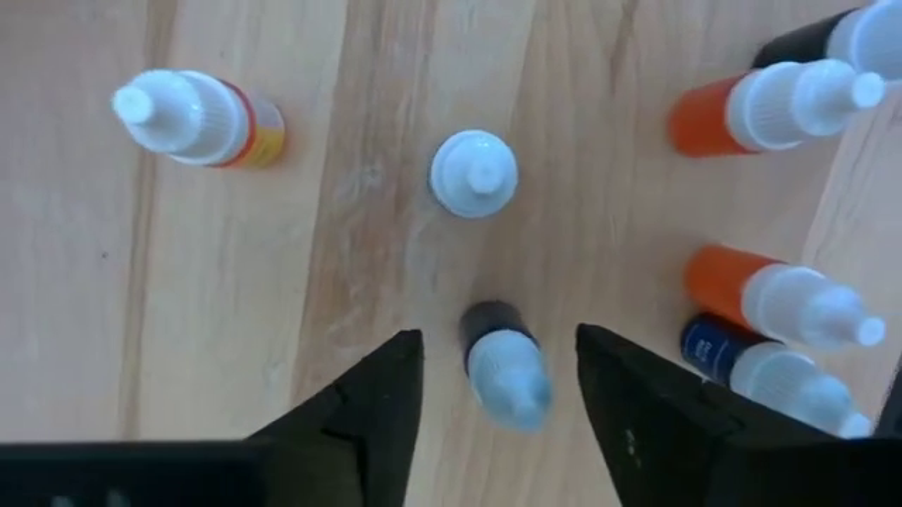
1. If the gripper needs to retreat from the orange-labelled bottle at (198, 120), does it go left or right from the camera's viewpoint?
Right
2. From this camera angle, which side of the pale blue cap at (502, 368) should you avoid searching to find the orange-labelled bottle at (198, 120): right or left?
Right
